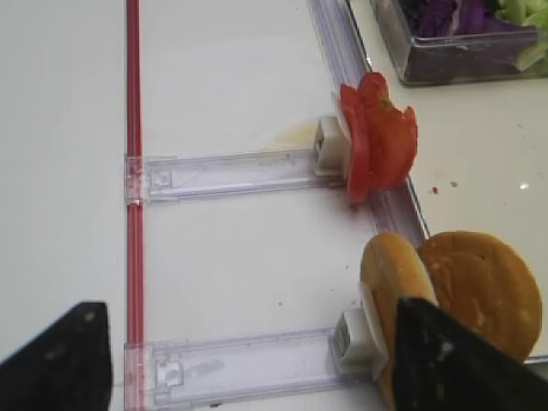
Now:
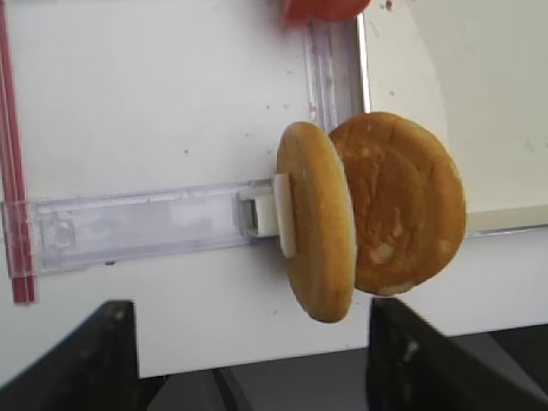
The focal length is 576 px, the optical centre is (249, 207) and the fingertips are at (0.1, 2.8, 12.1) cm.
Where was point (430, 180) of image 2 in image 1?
[495, 261]
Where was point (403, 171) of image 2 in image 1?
[470, 264]
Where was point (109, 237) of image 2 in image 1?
[213, 378]
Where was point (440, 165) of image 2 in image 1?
[499, 247]
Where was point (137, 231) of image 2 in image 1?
[239, 373]
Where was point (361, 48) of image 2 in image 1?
[413, 202]
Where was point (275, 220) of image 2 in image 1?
[364, 327]
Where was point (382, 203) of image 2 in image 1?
[460, 300]
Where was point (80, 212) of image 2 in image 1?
[189, 356]
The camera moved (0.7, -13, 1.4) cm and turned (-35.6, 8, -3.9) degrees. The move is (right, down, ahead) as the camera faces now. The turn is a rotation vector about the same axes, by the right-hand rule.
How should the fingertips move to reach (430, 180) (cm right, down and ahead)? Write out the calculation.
Same point in image 1: (495, 261)
Lens distortion: small
With the camera's turn undone = (495, 261) rotated by (35.6, -8, 3.9) degrees = (438, -105)
Shift in y = -105 - 180 = -285 px
Pixels from centre = -105 - 207 = -312 px
Depth = (focal length × move down - pixels from centre × move ahead) / shift = (576 × (-13) - (-312) × 1.4) / (-285) = (-7488 - (-436.8)) / (-285) = -7051.2 / (-285) = 24.7 cm
Right of the camera = (x - centre x) × depth / focal length = (430 - 249) × 24.7 / 576 = 7.8 cm
Down from the camera = (y - centre y) × depth / focal length = (180 - 207) × 24.7 / 576 = -1.2 cm
From the fingertips = (right, down, depth) - fingertips = (7.8, -1.2, 24.7) - (0.1, 2.8, 12.1) = (7.7, -4.0, 12.6) cm
Between the fingers? no
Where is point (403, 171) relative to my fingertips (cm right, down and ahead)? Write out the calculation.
Same point in image 1: (470, 264)
Lens distortion: small
With the camera's turn undone = (470, 264) rotated by (35.6, -8, 3.9) degrees = (411, -104)
Shift in y = -104 - 171 = -275 px
Pixels from centre = -104 - 207 = -311 px
Depth = (focal length × move down - pixels from centre × move ahead) / shift = (576 × (-13) - (-311) × 1.4) / (-275) = (-7488 - (-435.4)) / (-275) = -7052.6 / (-275) = 25.6 cm
Right of the camera = (x - centre x) × depth / focal length = (403 - 249) × 25.6 / 576 = 6.8 cm
Down from the camera = (y - centre y) × depth / focal length = (171 - 207) × 25.6 / 576 = -1.6 cm
From the fingertips = (right, down, depth) - fingertips = (6.8, -1.6, 25.6) - (0.1, 2.8, 12.1) = (6.7, -4.4, 13.5) cm
Between the fingers? no
